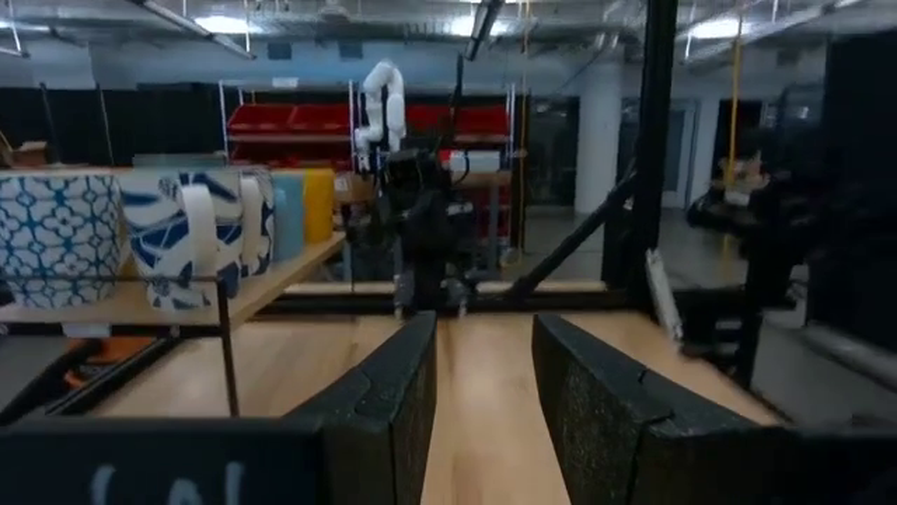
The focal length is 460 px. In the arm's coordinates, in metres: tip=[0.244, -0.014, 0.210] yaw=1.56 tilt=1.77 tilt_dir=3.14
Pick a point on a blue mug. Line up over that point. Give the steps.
Blue mug: at (58, 204)
Where the gripper would land: below the image
Gap right in the image ~ -0.306 m
Gap up in the image ~ 0.230 m
Image right, in the arm's axes = (cos(yaw), sin(yaw)) = (cos(1.56), sin(1.56)) = (0.011, 1.000)
Image up, in the arm's axes = (-sin(yaw), cos(yaw)) = (-1.000, 0.011)
Move = gap right * image right + gap up * image up = -0.306 * (0.011, 1.000) + 0.230 * (-1.000, 0.011) = (-0.233, -0.303) m
Goal = tip + move = (0.244, -0.014) + (-0.233, -0.303) = (0.011, -0.317) m
Distance to move = sqrt((-0.233)**2 + (-0.303)**2) = 0.382 m
Lined up before the move (within 0.02 m)? 0.382 >= 0.02, so no
